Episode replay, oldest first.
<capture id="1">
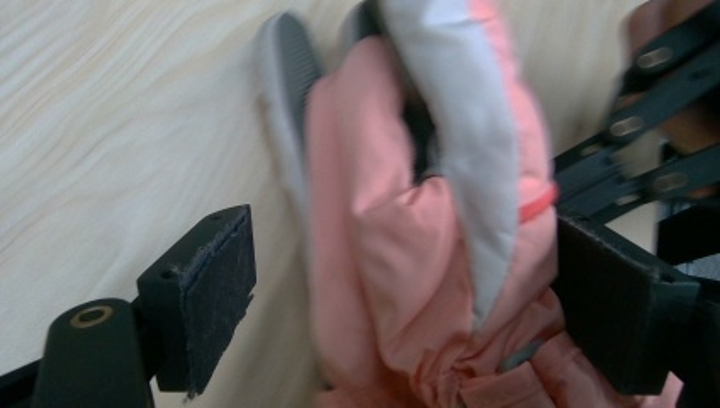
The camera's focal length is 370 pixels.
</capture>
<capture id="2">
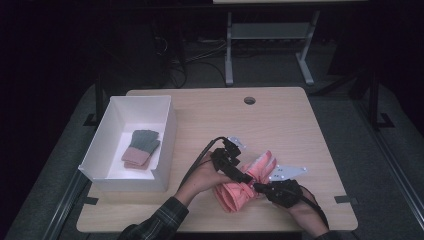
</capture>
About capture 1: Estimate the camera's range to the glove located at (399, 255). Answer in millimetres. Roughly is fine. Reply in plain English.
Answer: I'd estimate 84 millimeters.
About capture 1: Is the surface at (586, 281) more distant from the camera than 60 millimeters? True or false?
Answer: true
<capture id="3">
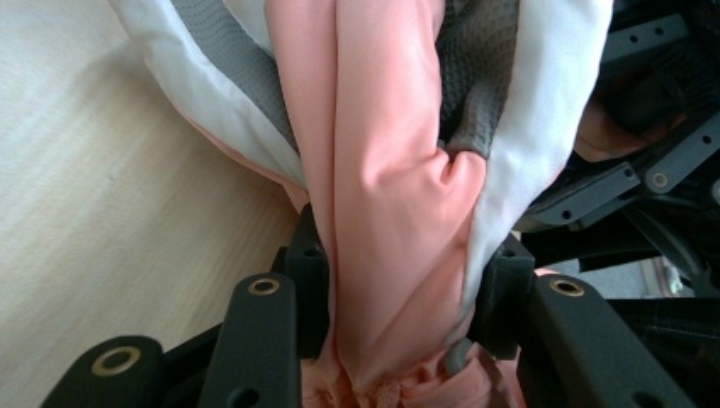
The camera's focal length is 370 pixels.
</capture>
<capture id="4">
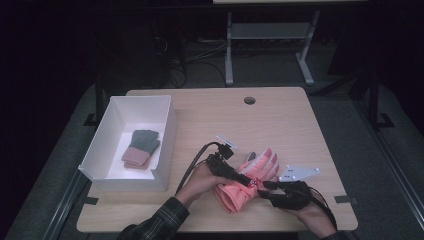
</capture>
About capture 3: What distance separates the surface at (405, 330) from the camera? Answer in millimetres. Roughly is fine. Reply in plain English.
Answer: Somewhere near 78 millimeters.
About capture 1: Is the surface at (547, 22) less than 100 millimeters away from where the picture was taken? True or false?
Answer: false
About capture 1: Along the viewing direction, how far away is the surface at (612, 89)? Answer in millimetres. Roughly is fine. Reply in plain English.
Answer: It's 239 millimeters away.
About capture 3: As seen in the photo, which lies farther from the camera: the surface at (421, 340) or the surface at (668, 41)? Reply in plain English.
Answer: The surface at (668, 41) is the farther one.
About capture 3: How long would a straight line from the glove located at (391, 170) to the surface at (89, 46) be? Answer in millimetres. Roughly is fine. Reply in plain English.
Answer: About 108 millimeters apart.
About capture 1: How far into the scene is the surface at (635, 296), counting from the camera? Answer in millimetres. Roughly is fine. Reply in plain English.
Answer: Its depth is about 66 millimeters.
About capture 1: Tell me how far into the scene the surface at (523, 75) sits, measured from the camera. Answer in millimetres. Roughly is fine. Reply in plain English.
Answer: The depth is 219 millimeters.
